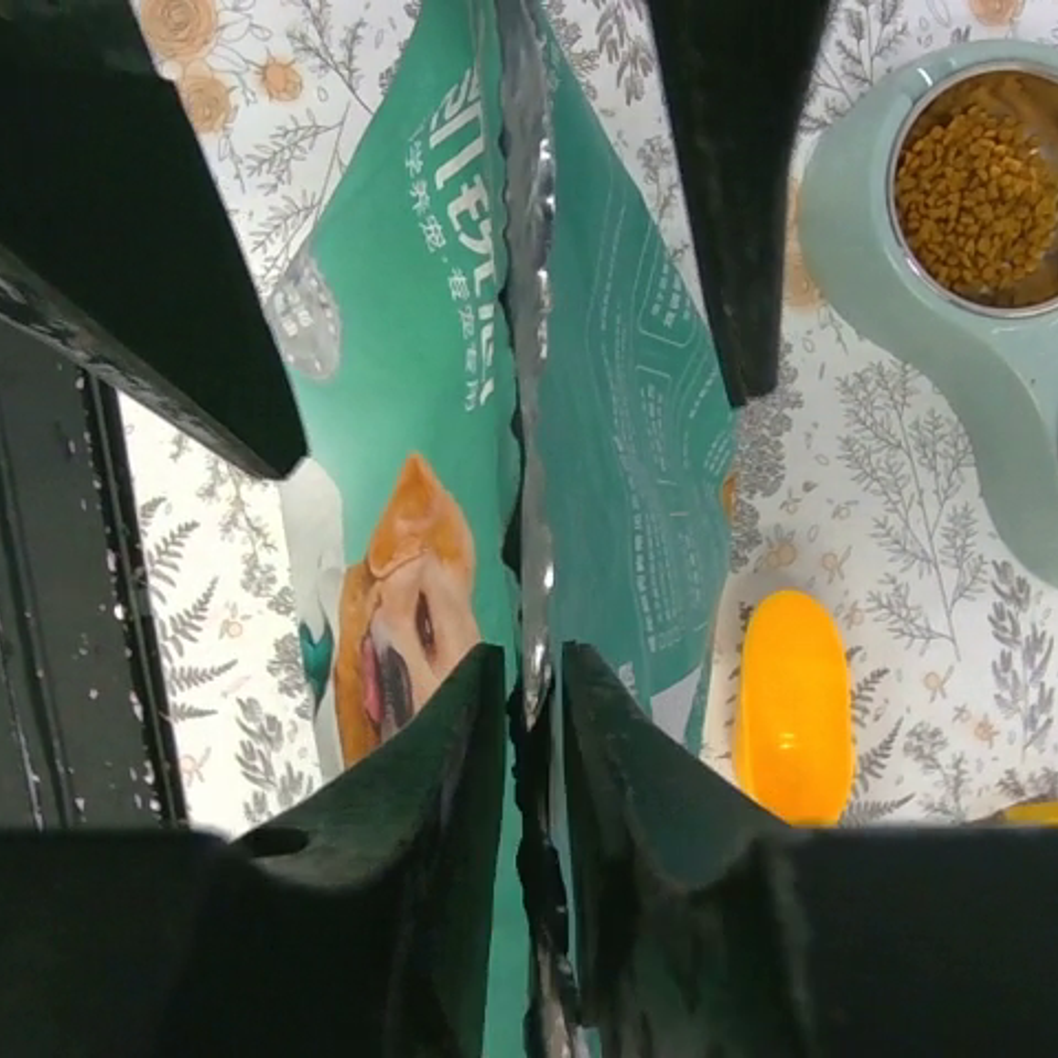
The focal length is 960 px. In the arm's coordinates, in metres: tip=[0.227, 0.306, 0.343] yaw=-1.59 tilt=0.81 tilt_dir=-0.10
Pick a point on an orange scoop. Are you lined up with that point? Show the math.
Orange scoop: pixel (792, 743)
Where the gripper would land if lowered vertically: (479, 533)
Gap right in the picture ≈ 0.153 m
Gap up in the picture ≈ -0.104 m
Picture right, in the arm's axes = (cos(yaw), sin(yaw)) = (cos(-1.59), sin(-1.59)) = (-0.019, -1.000)
Picture up, in the arm's axes = (-sin(yaw), cos(yaw)) = (1.000, -0.019)
Move = gap right * picture right + gap up * picture up = 0.153 * (-0.019, -1.000) + (-0.104) * (1.000, -0.019) = (-0.107, -0.151) m
New position = tip + move = (0.227, 0.306) + (-0.107, -0.151) = (0.120, 0.155) m
Distance to move = sqrt((-0.107)^2 + (-0.151)^2) = 0.185 m
Lined up (within 0.02 m)? 0.185 >= 0.02, so no
